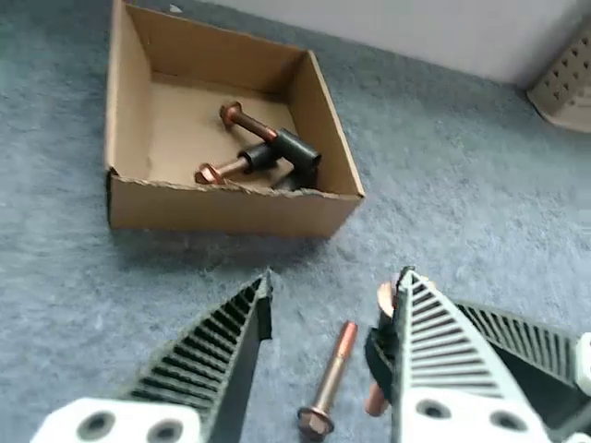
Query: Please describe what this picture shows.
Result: An open gripper is positioned above a blue-grey surface, near a loose bolt and an open cardboard box that contains copper-coloured bolts with black sleeves.
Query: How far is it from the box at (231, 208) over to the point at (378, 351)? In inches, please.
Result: 5.4 inches.
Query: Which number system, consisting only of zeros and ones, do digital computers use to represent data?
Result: The binary system
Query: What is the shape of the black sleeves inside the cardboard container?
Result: Cylindrical
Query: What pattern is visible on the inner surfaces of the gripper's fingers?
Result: Parallel ridges
